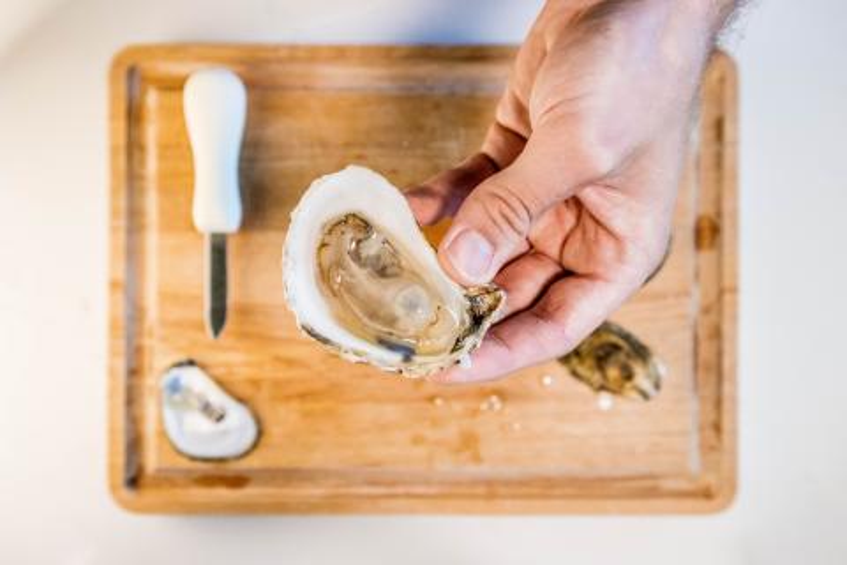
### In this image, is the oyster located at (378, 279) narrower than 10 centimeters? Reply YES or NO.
YES

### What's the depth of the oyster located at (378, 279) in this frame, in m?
0.490 meters

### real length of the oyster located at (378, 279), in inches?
3.2 inches

